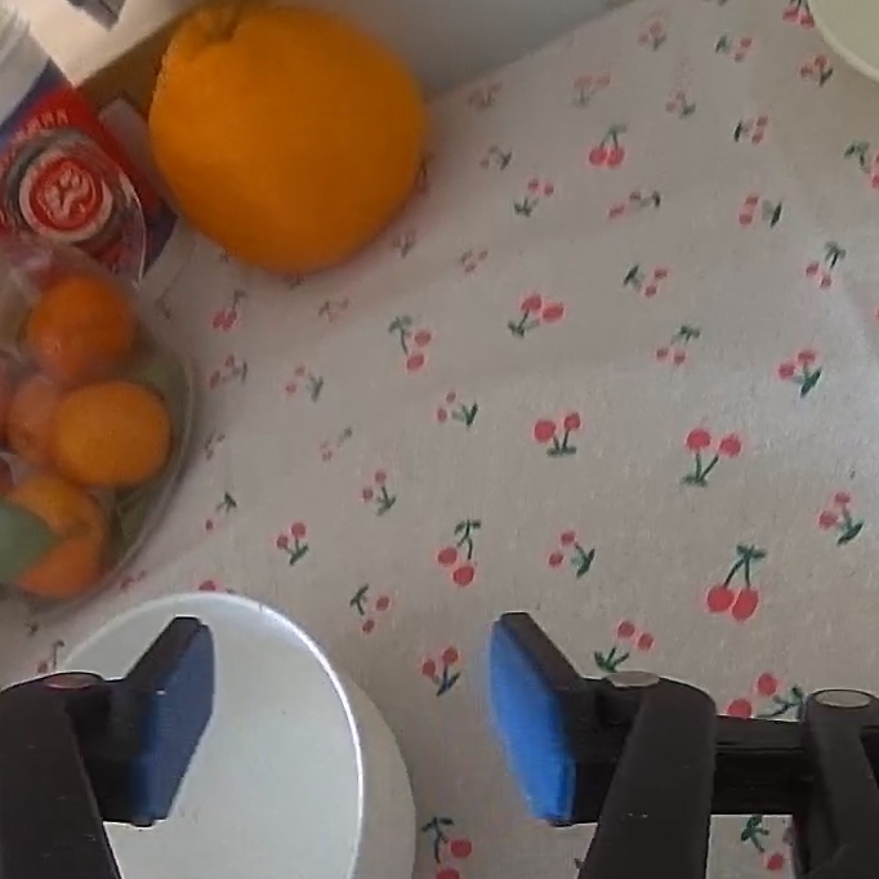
### Find the true width of the orange at column 288, row 132. A rough figure will do.
Around 94mm.

### Tell me how far into the scene the orange at column 288, row 132 sits, measured from the camera. A rough figure will do.
Around 297mm.

